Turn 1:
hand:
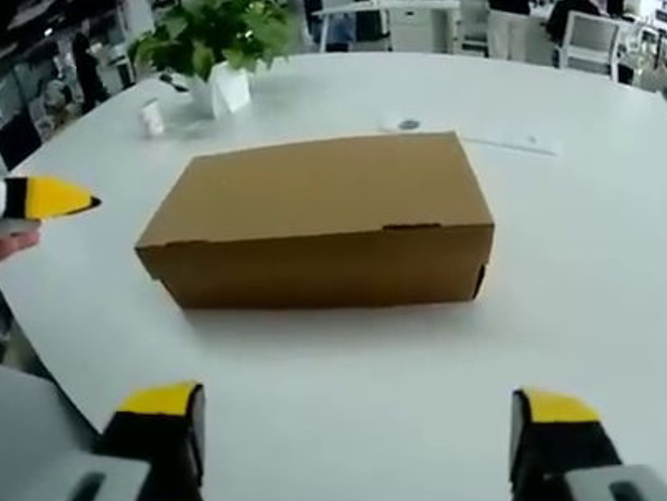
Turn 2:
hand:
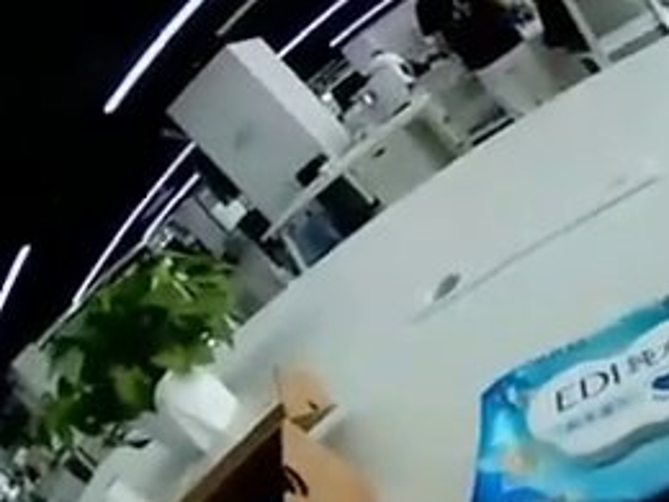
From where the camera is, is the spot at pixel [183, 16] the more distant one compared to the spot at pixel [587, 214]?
yes
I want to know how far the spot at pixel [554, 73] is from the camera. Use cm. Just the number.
259.9
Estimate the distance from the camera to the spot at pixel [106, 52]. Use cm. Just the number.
414.2
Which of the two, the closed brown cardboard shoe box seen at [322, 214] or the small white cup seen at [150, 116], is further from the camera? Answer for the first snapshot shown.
small white cup
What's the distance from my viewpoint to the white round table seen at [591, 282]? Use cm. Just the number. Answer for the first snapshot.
27.1
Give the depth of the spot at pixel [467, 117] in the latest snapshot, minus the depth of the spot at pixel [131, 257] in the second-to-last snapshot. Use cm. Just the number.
272.6
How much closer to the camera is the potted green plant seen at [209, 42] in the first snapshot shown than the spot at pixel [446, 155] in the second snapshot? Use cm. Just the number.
284.8
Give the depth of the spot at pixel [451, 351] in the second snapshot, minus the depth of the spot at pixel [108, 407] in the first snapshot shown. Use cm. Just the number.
19.6
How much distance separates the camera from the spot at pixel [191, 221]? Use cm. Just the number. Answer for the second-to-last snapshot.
28.7
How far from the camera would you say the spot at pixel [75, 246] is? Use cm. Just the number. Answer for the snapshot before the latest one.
46.1
